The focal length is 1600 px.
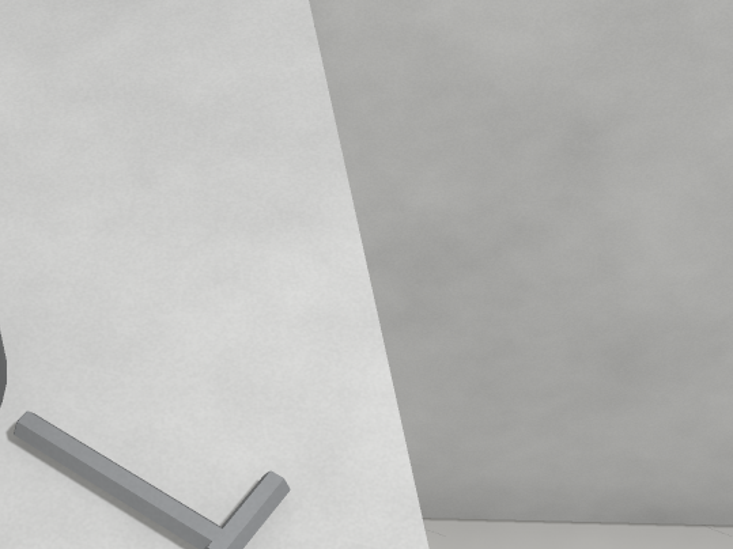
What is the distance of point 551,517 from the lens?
25.75 inches

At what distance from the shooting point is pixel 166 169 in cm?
34.2

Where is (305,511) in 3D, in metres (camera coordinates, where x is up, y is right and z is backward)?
(-0.043, -0.011, -0.288)

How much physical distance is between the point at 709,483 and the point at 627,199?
172mm

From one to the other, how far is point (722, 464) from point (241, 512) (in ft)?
1.25

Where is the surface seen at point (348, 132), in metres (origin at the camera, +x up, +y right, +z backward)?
(0.043, -0.005, -0.486)

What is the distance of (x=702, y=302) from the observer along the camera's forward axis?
549mm

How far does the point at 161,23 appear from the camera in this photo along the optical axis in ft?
1.22

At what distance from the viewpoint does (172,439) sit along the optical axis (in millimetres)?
297

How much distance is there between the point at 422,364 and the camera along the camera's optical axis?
0.58 m

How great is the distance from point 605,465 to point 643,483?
0.067ft

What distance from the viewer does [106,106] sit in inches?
13.92

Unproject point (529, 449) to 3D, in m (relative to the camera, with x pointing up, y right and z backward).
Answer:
(-0.067, 0.063, -0.617)

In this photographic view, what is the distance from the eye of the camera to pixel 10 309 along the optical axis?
316 mm

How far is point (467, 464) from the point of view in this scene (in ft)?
2.05
